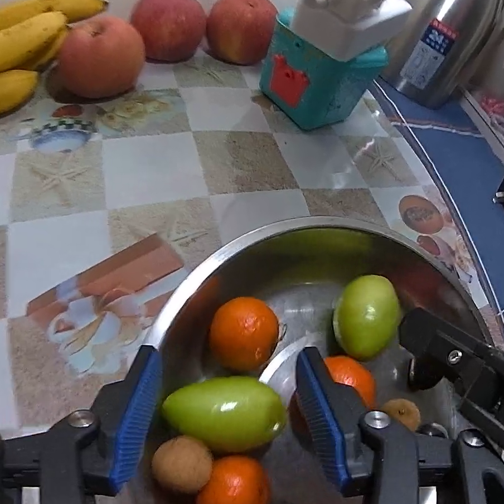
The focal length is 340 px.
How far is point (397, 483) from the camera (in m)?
0.05
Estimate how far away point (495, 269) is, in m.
0.26
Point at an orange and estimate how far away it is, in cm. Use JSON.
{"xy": [245, 333], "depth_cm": 15.7}
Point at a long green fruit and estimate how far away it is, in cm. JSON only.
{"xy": [224, 413], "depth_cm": 13.8}
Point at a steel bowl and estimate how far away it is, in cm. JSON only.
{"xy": [305, 263], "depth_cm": 20.1}
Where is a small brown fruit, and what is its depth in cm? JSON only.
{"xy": [181, 463], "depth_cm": 12.0}
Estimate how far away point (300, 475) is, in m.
0.16
